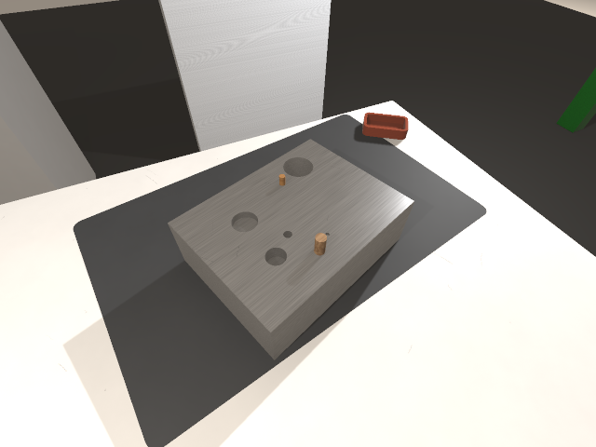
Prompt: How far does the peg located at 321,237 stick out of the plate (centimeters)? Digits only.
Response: 2.1

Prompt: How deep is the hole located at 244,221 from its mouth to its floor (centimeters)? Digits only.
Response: 0.9

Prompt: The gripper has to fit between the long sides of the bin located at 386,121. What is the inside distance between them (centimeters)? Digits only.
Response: 3.7

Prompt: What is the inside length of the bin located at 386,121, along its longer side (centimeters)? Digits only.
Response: 6.5

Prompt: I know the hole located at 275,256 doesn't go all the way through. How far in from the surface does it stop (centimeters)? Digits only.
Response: 1.6

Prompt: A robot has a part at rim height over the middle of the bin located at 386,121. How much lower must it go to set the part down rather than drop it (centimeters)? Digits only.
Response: 1.3

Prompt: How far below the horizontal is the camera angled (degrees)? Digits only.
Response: 50

